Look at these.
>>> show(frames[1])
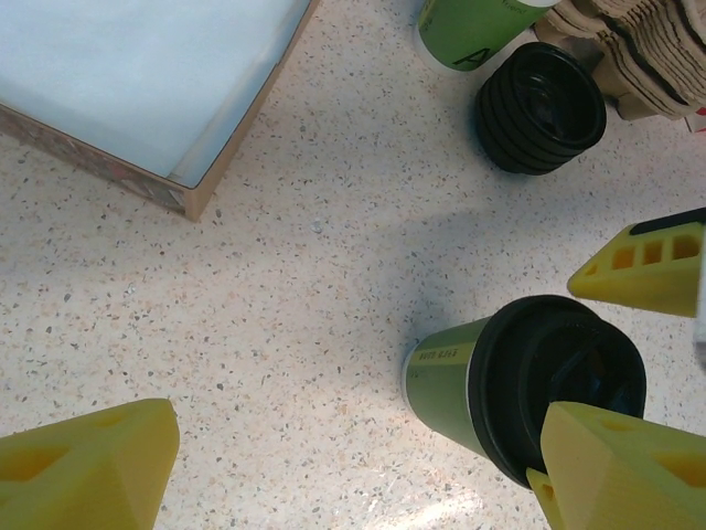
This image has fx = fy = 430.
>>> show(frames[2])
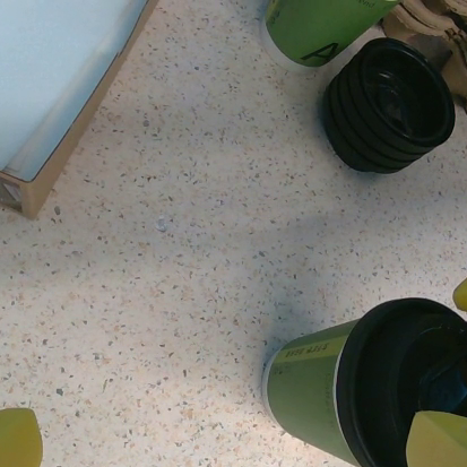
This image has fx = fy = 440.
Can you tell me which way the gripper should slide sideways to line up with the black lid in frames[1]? Right
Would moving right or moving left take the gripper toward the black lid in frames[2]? Right
